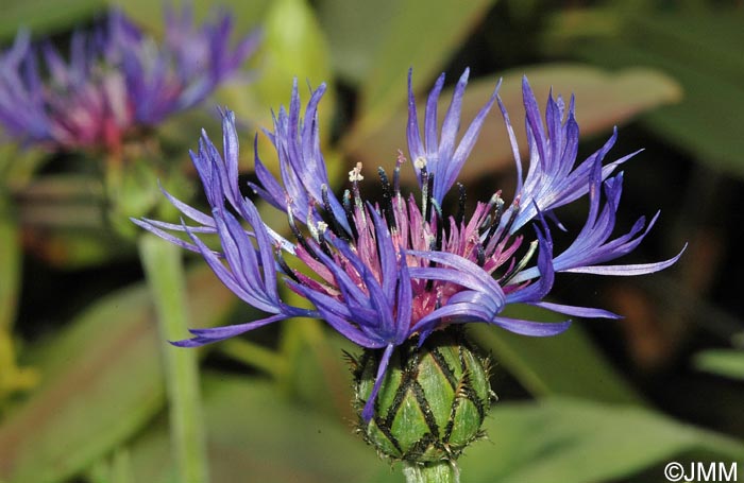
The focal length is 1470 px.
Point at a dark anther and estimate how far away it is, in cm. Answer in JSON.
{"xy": [387, 200], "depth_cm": 14.4}
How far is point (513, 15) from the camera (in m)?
0.261
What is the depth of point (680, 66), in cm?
25.7
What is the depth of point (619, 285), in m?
0.270
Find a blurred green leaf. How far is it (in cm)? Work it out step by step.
Location: (494, 143)
Opposite edges: (348, 150), (676, 83)
Span in the image = sqrt((676 - 348)^2 + (150 - 83)^2) = 335 px
Physical span: about 4.7 cm
Depth = focal length * physical span / span in the image = 1470 * 4.7 / 335 = 20.6 cm
